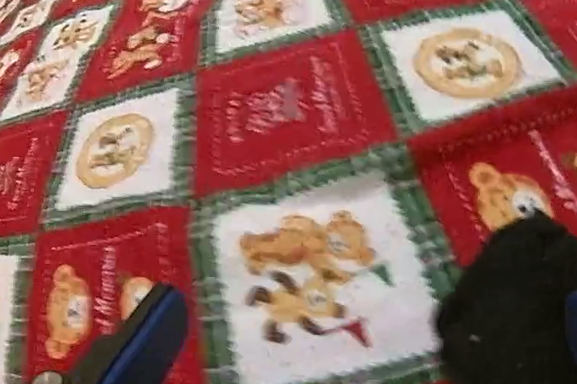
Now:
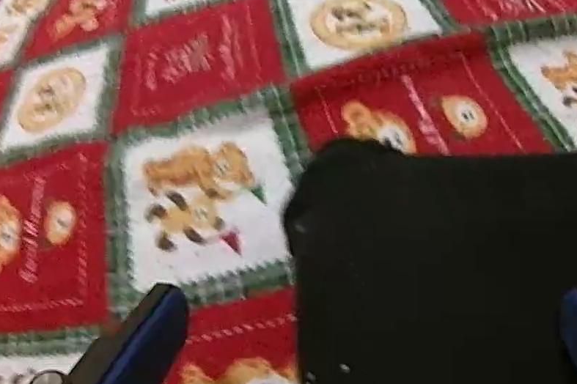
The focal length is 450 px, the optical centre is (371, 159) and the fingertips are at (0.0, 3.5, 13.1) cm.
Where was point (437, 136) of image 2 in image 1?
[575, 201]
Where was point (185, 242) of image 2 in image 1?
[299, 334]
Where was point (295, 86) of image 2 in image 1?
[414, 144]
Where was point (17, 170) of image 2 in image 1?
[80, 234]
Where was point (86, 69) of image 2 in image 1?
[153, 116]
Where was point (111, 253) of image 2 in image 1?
[208, 344]
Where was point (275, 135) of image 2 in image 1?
[395, 204]
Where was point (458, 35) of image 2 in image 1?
out of view
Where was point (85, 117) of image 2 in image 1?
[158, 174]
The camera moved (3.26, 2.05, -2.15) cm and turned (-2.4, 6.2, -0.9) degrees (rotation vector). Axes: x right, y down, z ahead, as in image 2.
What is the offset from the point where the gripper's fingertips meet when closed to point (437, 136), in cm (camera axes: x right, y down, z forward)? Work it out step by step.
Same point in image 1: (575, 201)
Lens distortion: too large to triangulate
Depth ~ 19.0 cm
Right of the camera = (x - centre x) * depth / focal length = (437 - 371) * 19.0 / 450 = 2.8 cm
Down from the camera = (y - centre y) * depth / focal length = (136 - 159) * 19.0 / 450 = -1.0 cm
Offset = (right, down, depth) - fingertips = (2.8, -1.0, 19.0) - (0.0, 3.5, 13.1) = (2.8, -4.5, 5.9) cm
Would closing now pinch that exact spot? no
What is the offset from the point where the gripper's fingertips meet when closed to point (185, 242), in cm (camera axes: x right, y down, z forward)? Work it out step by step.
Same point in image 1: (299, 334)
Lens distortion: large, but it has little effect on this depth
Corrected for the turn = (299, 334) rotated by (2.4, -6.2, 0.9) degrees = (247, 315)
Disparity in y = 315 - 242 = 73 px
Pixels from centre = 315 - 159 = 156 px
Depth = (focal length * move down - pixels from centre * move ahead) / disparity = (450 * 2.05 - 156 * (-2.15)) / 73 = (922.5 - (-335.4)) / 73 = 1257.9 / 73 = 17.2 cm
Right of the camera ~ -7.7 cm
Down from the camera ~ 3.4 cm
Offset = (right, down, depth) - fingertips = (-7.7, 3.4, 17.2) - (0.0, 3.5, 13.1) = (-7.7, -0.1, 4.1) cm
Would closing now pinch that exact spot? no
